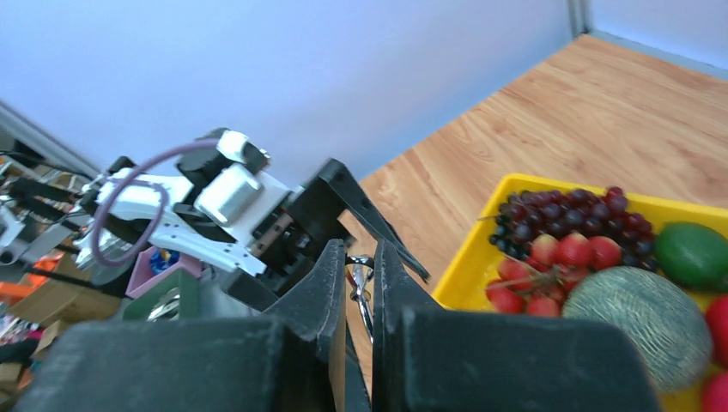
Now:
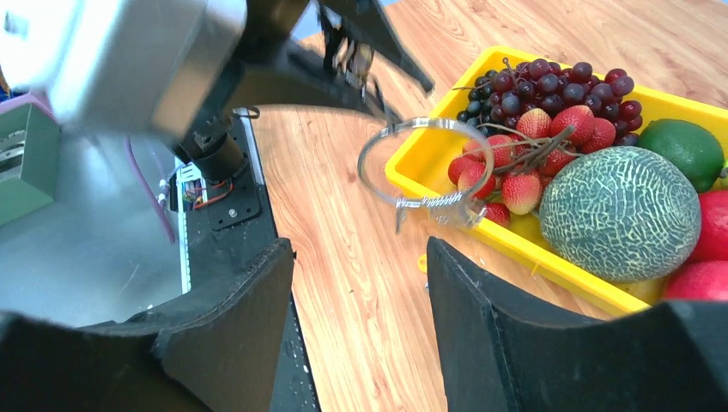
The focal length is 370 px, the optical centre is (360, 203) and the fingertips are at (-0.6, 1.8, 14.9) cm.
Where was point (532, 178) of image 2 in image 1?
[548, 301]
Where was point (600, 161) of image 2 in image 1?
[594, 288]
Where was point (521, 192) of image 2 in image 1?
[540, 314]
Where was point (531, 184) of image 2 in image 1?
[547, 307]
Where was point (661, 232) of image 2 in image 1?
[656, 351]
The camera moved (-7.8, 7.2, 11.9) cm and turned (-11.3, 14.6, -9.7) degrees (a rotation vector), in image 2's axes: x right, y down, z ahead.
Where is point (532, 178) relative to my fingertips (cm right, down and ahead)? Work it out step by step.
In image 1: (548, 301)
Lens distortion: small
Without the rotation = (548, 301) rotated by (11.3, -14.6, 9.7) degrees = (426, 240)
Shift in x = 426 − 532 = -106 px
Pixels from centre = 426 − 360 = 66 px
Depth = (focal length × move right − pixels from centre × move ahead) / shift = (370 × (-7.8) − 66 × 11.9) / (-106) = (-2886 − 785.4) / (-106) = -3671.4 / (-106) = 34.6 cm
Right of the camera ≈ 16.3 cm
Down from the camera ≈ -2.4 cm
Offset = (right, down, depth) − fingertips = (16.3, -2.4, 34.6) − (-0.6, 1.8, 14.9) = (16.9, -4.2, 19.7) cm
Between the fingers? no
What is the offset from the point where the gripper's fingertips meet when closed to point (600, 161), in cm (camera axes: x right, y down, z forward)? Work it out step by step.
In image 1: (594, 288)
Lens distortion: small
Without the rotation = (594, 288) rotated by (11.3, -14.6, 9.7) degrees = (465, 234)
Shift in x = 465 − 600 = -135 px
Pixels from centre = 465 − 360 = 105 px
Depth = (focal length × move right − pixels from centre × move ahead) / shift = (370 × (-7.8) − 105 × 11.9) / (-135) = (-2886 − 1249.5) / (-135) = -4135.5 / (-135) = 30.6 cm
Right of the camera ≈ 20.1 cm
Down from the camera ≈ -3.5 cm
Offset = (right, down, depth) − fingertips = (20.1, -3.5, 30.6) − (-0.6, 1.8, 14.9) = (20.7, -5.3, 15.7) cm
Between the fingers? no
